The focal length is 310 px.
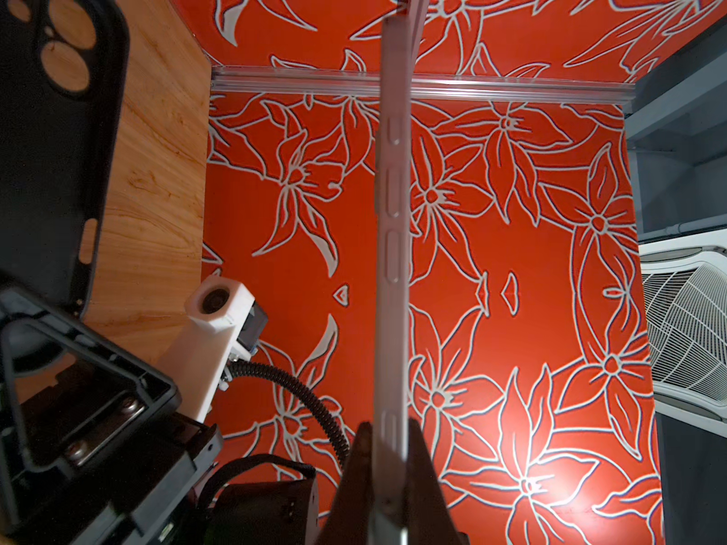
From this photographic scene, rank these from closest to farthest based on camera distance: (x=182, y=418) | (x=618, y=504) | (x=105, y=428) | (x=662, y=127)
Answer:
(x=105, y=428)
(x=182, y=418)
(x=618, y=504)
(x=662, y=127)

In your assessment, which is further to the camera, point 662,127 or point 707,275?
point 662,127

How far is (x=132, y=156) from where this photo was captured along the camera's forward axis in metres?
0.403

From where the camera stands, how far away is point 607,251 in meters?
0.656

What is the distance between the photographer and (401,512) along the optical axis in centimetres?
6.4

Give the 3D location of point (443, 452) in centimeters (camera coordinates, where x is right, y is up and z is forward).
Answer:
(16.7, -34.7, 63.2)

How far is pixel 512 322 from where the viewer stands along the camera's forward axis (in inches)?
25.45

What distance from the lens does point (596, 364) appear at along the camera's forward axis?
638 mm

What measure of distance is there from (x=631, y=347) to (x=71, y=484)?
0.872 metres

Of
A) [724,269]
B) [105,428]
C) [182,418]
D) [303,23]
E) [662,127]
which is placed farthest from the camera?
[662,127]

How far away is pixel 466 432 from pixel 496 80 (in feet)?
2.363

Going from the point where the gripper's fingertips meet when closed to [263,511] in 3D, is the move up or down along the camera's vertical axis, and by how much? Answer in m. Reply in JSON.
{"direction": "down", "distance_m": 0.090}

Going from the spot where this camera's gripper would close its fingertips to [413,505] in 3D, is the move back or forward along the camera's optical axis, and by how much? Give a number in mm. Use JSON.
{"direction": "back", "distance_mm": 34}

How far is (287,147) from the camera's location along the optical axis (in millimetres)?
676

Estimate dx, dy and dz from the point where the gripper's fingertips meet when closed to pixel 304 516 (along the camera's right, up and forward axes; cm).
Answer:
(-4.2, -9.6, 10.3)

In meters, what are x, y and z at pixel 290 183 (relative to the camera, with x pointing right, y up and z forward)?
(-0.157, 0.183, 0.672)

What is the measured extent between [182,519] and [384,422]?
177mm

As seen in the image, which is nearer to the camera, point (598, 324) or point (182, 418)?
point (182, 418)

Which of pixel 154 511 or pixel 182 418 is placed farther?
pixel 182 418

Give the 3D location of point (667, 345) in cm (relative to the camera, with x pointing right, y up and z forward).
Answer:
(166.7, -37.4, 159.1)

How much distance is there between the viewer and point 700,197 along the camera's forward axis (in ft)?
6.794

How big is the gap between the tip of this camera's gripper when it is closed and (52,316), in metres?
0.137

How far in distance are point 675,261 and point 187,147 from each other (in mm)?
2229

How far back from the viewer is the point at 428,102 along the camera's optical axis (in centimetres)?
68.4

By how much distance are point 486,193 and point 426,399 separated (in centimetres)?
44.1

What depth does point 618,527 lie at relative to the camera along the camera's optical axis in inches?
24.37

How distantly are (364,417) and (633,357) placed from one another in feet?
1.944
